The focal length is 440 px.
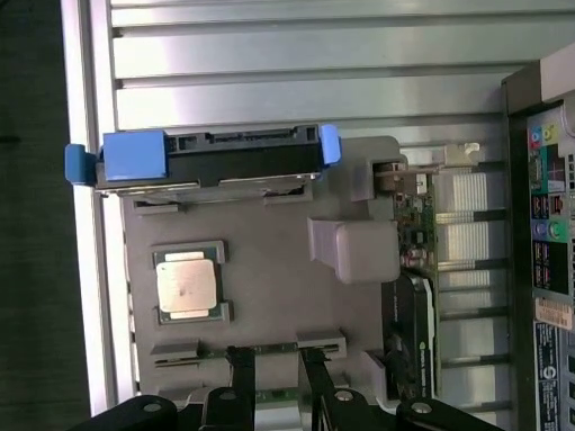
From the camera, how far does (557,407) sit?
1.178ft

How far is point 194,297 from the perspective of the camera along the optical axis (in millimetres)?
323

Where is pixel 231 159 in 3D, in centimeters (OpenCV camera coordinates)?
(-2.5, -2.4, 19.3)

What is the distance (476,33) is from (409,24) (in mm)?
55

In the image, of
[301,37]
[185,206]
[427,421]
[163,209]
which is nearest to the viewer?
[427,421]

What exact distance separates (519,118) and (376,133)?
108 mm

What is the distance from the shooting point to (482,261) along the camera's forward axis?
14.66 inches

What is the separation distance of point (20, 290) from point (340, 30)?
1.12 metres

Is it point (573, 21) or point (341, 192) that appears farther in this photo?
point (573, 21)

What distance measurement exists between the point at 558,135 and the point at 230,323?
27.3cm

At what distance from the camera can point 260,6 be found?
1.162ft

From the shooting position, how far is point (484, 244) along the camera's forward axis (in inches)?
14.63

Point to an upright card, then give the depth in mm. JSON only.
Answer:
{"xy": [413, 236], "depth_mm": 288}

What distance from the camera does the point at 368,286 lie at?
1.142 ft

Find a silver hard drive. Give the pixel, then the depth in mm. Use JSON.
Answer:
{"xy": [210, 158], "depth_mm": 192}

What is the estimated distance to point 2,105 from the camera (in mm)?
1122

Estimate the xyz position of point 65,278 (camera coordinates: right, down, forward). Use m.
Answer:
(-0.588, 0.167, 1.133)

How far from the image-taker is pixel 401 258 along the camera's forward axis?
0.30 meters

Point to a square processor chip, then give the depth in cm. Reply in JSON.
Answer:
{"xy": [185, 285], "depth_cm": 32.2}

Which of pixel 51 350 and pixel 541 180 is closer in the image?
pixel 541 180
